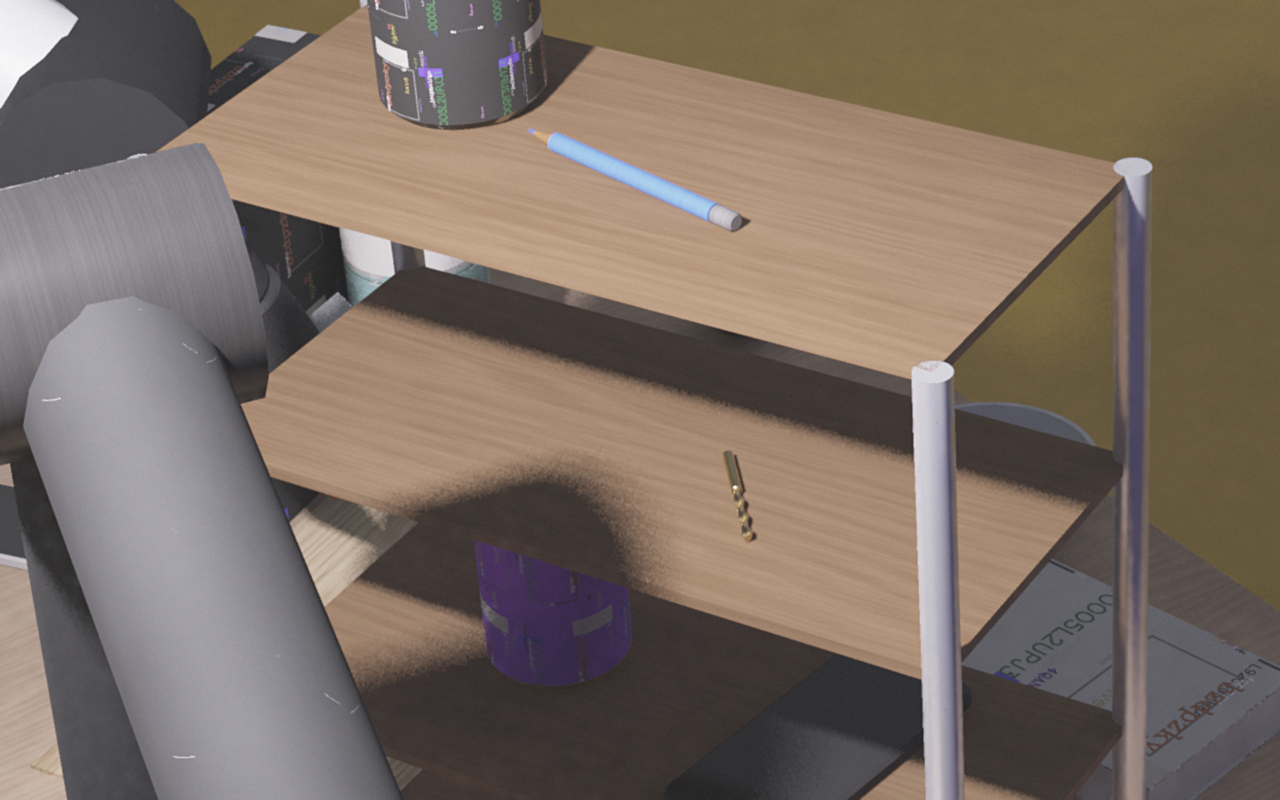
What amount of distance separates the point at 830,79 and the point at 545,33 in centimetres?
39.0

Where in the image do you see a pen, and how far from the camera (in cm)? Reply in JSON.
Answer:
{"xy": [641, 180], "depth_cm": 154.7}

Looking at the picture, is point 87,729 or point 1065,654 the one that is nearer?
point 87,729

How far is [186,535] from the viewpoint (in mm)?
1174

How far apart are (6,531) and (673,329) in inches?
18.33

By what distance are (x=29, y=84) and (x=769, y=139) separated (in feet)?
1.32

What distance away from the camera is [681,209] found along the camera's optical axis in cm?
153.7

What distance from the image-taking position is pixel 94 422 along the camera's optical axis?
1.21m

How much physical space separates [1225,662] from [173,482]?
2.976 feet

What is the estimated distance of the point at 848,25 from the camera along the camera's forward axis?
4361mm

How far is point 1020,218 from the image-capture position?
59.44 inches

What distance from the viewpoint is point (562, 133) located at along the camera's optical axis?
1.60m

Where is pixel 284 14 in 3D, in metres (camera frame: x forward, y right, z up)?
(4.499, -0.456, 0.495)

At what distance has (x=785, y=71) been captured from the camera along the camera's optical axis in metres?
4.27

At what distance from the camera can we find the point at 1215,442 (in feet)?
11.57

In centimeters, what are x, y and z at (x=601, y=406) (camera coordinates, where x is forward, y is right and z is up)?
(169.0, -1.9, -0.3)

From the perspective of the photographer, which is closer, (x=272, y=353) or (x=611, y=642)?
(x=611, y=642)

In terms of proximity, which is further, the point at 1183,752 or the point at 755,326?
the point at 1183,752
